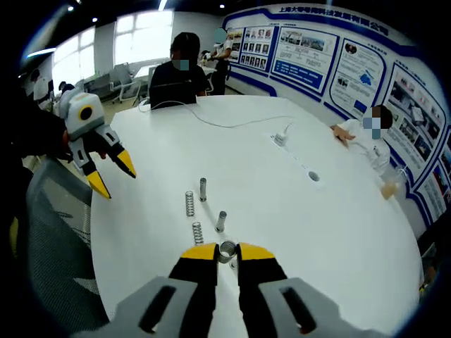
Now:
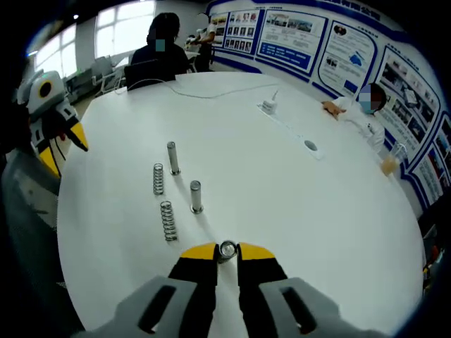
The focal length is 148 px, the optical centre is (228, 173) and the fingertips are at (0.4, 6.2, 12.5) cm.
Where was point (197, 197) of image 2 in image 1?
[222, 222]
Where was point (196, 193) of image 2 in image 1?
[222, 220]
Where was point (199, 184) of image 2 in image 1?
[225, 214]
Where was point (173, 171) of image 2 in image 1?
[201, 198]
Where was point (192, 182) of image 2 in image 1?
[220, 212]
